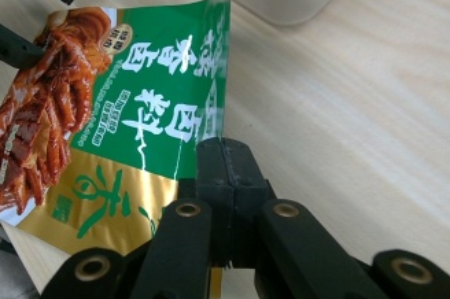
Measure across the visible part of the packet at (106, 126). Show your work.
Actual size ≈ 18.2 cm
Edges: (45, 241), (171, 5)
Apparent size = √((171 - 45)² + (241 - 5)²) = 268 px
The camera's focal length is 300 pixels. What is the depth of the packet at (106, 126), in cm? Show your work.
Distance = focal length × actual size / apparent size = 300 × 18.2 / 268 = 20.4 cm
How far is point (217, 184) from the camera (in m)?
0.083
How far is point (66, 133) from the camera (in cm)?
19.5
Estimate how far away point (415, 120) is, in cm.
15.7
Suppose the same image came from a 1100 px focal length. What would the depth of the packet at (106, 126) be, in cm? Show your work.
Distance = focal length × actual size / apparent size = 1100 × 18.2 / 268 = 74.7 cm
